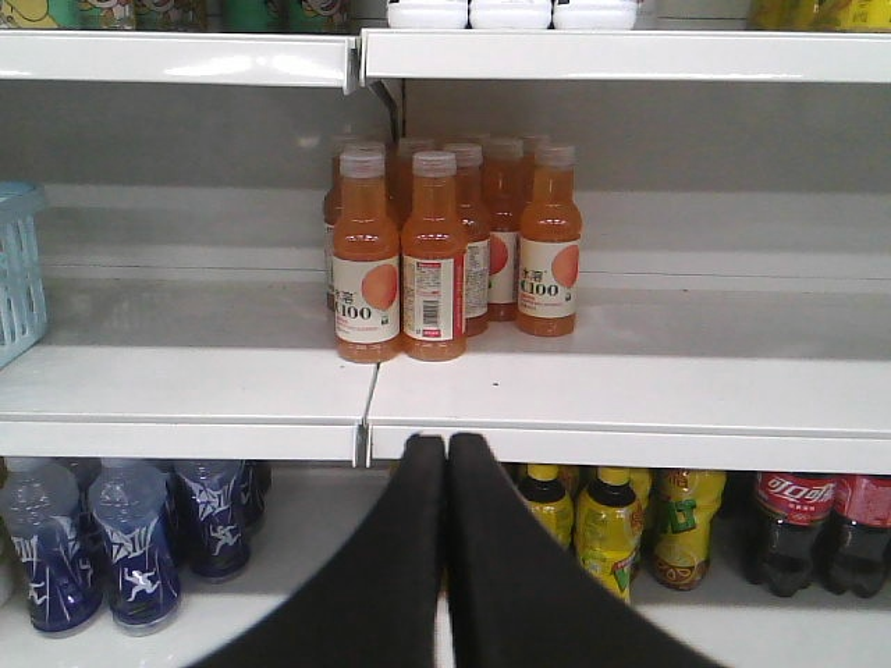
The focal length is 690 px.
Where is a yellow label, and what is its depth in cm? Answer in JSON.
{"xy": [607, 532], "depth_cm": 67.4}
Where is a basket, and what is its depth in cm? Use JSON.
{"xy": [22, 302], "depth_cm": 66.3}
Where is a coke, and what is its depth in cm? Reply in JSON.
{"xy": [794, 501], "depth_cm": 73.7}
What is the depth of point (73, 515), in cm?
70.1
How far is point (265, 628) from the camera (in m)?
0.06
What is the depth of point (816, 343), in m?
0.72
